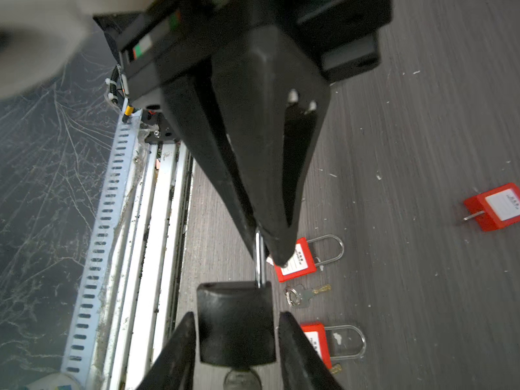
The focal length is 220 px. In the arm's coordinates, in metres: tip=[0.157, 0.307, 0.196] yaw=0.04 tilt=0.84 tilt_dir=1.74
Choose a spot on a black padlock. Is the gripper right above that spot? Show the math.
Black padlock: at (234, 324)
Spot straight below the gripper: (236, 321)
Gap right in the picture ≈ 0.001 m
Gap up in the picture ≈ 0.000 m
Picture right, in the arm's axes = (cos(yaw), sin(yaw)) = (cos(0.04), sin(0.04)) = (0.999, 0.040)
Picture up, in the arm's axes = (-sin(yaw), cos(yaw)) = (-0.040, 0.999)
Move = gap right * picture right + gap up * picture up = 0.001 * (0.999, 0.040) + 0.000 * (-0.040, 0.999) = (0.001, 0.000) m
Goal = tip + move = (0.157, 0.307) + (0.001, 0.000) = (0.158, 0.307) m
Length of the move = sqrt(0.001^2 + 0.000^2) = 0.001 m
Lined up (within 0.02 m)? 0.001 < 0.02, so yes
